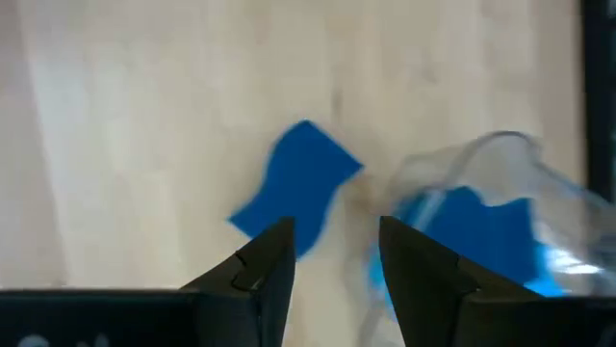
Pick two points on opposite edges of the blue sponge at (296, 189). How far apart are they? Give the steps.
Real size ≈ 5.9 cm
Edge pixels: (267, 171), (326, 208)
Apparent size = √((326 − 267)² + (208 − 171)²) = 70 px
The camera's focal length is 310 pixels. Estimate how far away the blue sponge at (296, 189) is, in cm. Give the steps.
Depth = focal length × real size / apparent size = 310 × 5.9 / 70 = 26.1 cm
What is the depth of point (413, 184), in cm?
27.9
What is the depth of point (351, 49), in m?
0.269
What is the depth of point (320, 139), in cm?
26.2
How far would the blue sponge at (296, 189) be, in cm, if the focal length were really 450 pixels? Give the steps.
Depth = focal length × real size / apparent size = 450 × 5.9 / 70 = 37.9 cm
